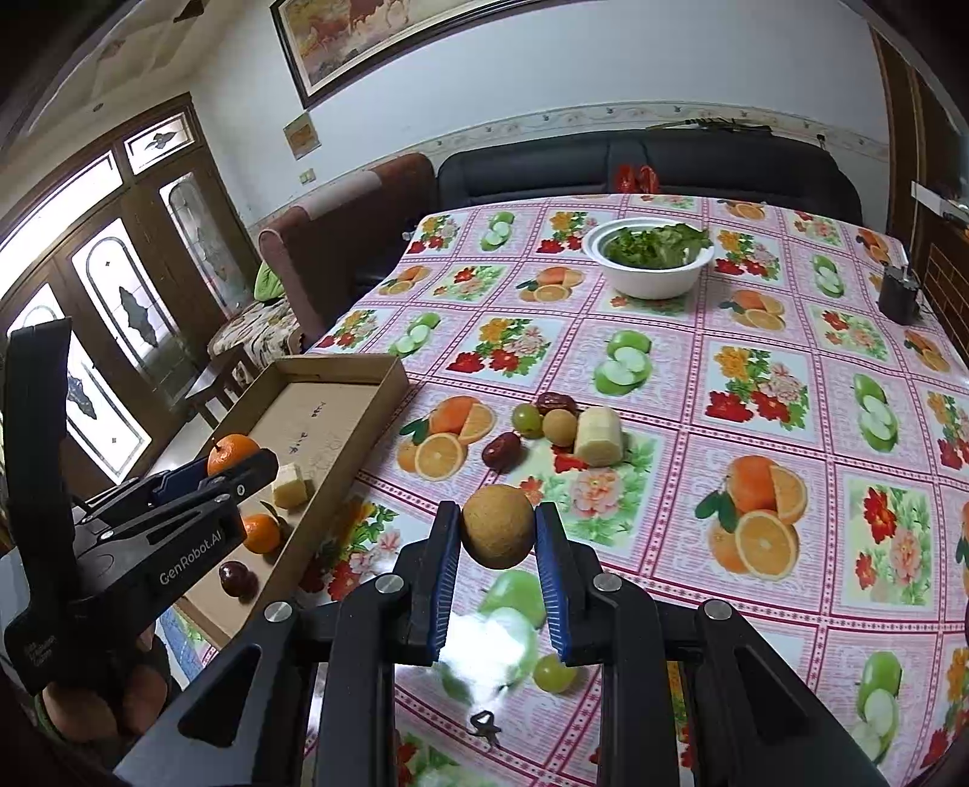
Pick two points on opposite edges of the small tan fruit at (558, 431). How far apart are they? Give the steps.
Physical span ≈ 2.7 cm
Opposite edges: (556, 446), (562, 409)
Span in the image = √((562 − 556)² + (446 − 409)²) = 37 px
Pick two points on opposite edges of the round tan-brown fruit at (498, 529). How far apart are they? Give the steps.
Physical span ≈ 2.7 cm
Opposite edges: (498, 484), (498, 569)
Span in the image = 569 − 484 = 85 px
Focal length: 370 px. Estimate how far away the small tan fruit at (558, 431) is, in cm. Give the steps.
Distance from the camera = focal length × physical span / span in the image = 370 × 2.7 / 37 = 27.0 cm
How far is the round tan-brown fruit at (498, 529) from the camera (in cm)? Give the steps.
Distance from the camera = focal length × physical span / span in the image = 370 × 2.7 / 85 = 11.8 cm
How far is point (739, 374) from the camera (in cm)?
26.9
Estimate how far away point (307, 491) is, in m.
0.291
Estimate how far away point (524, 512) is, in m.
0.111
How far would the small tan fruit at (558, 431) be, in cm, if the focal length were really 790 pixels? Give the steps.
Distance from the camera = focal length × physical span / span in the image = 790 × 2.7 / 37 = 57.6 cm
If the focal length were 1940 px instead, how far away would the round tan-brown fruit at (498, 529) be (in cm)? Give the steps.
Distance from the camera = focal length × physical span / span in the image = 1940 × 2.7 / 85 = 61.6 cm
